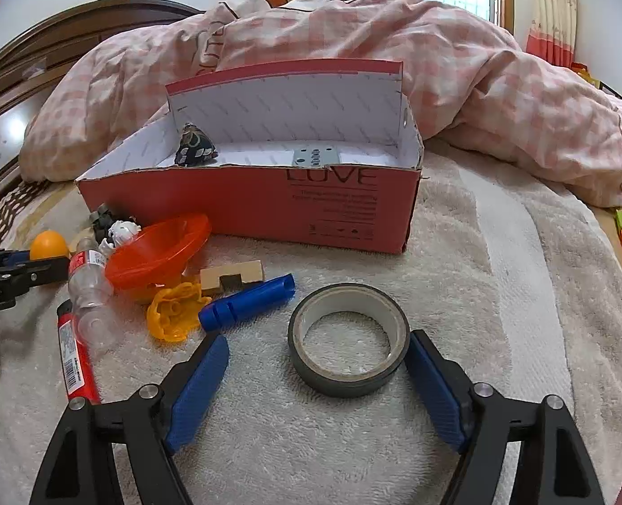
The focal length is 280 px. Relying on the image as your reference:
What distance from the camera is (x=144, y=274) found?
11.3cm

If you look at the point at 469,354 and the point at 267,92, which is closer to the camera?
the point at 469,354

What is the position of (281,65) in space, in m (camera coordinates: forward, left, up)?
(0.228, 0.030, 0.187)

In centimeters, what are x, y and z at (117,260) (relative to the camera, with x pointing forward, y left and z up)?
(13.2, 11.3, -0.4)

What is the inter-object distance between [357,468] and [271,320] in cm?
7.6

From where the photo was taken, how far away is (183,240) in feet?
0.423

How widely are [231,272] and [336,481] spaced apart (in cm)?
10.6

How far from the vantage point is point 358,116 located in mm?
249

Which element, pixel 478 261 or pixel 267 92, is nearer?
pixel 478 261

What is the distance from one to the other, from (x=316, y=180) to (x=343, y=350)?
79mm

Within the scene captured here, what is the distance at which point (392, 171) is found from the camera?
11.7 cm

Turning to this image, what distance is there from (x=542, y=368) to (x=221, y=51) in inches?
16.66

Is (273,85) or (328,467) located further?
(273,85)

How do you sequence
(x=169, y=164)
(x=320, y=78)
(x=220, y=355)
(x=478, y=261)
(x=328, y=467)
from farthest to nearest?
(x=169, y=164), (x=320, y=78), (x=478, y=261), (x=220, y=355), (x=328, y=467)

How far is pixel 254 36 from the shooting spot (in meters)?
0.240

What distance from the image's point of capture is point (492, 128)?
0.700 ft

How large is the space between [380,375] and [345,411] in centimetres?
2.1

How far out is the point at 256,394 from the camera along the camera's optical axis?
0.325 feet

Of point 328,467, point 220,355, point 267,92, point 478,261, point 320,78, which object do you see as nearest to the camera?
point 328,467

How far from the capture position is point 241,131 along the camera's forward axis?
29.2cm

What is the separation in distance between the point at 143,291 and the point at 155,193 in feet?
0.246

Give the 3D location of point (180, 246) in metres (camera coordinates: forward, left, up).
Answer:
(0.124, 0.064, 0.003)

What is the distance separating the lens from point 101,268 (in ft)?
0.411
